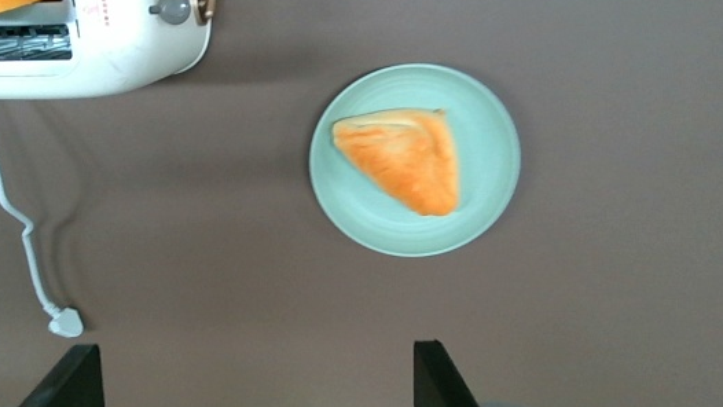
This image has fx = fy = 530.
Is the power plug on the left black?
No, the plug is white.
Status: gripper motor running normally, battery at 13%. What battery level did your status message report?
13%
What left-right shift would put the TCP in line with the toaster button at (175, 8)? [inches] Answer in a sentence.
I'd say 3.1 inches to the left.
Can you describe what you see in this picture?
A golden-brown piece of pastry or bread sits on a light green plate on a brownish-grey surface, with part of a white appliance and a white plug at the left and two dark gripper fingers at the bottom.
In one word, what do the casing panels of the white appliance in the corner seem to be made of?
Plastic
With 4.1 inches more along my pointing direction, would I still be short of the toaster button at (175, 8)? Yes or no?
Yes
